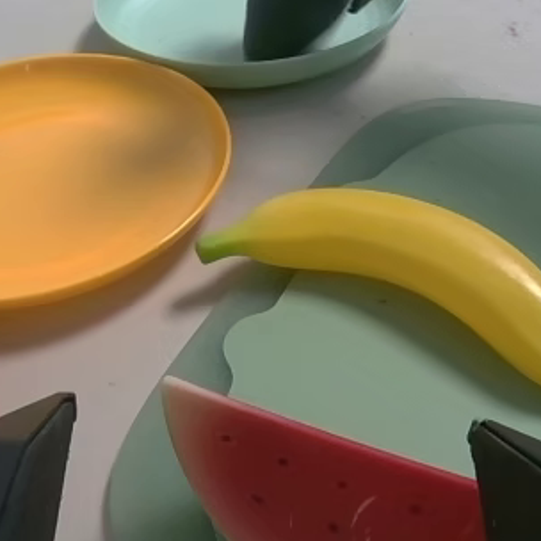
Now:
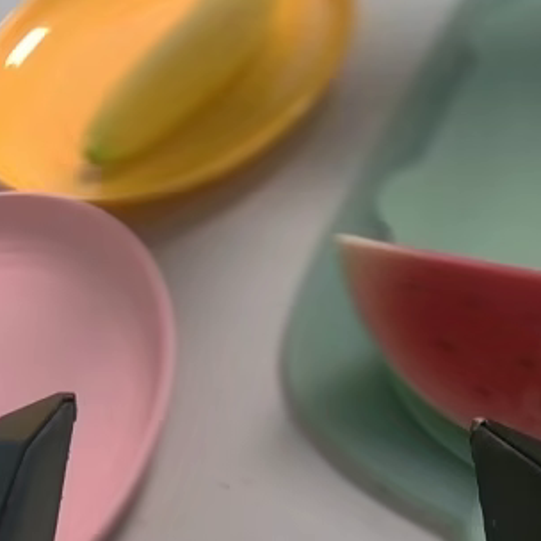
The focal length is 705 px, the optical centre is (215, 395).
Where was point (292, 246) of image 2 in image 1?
[137, 378]
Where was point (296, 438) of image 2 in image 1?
out of view
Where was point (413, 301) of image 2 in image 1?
[230, 453]
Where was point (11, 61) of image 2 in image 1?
out of view
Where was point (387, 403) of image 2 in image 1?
out of view
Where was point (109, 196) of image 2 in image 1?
out of view
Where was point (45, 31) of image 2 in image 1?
out of view
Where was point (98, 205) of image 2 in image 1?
out of view
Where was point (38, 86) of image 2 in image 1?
out of view
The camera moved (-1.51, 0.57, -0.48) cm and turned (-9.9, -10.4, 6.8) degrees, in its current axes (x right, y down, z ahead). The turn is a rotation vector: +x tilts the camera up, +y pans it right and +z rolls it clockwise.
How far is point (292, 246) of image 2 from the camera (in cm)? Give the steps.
Same point in image 1: (137, 378)
Lens distortion: small
Corrected for the turn = (137, 378) rotated by (9.9, 10.4, -6.8) degrees = (256, 257)
Disparity in x = 256 - 292 = -36 px
Pixels from centre = 256 - 215 = 41 px
Depth = (focal length · move right - pixels from centre · move ahead) / disparity = (705 · (-1.51) - 41 · (-0.48)) / (-36) = (-1064.55 - (-19.68)) / (-36) = -1044.87 / (-36) = 29.0 cm
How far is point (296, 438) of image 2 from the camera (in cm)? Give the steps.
Same point in image 1: out of view, so can't triangulate
Depth ≈ 24.7 cm
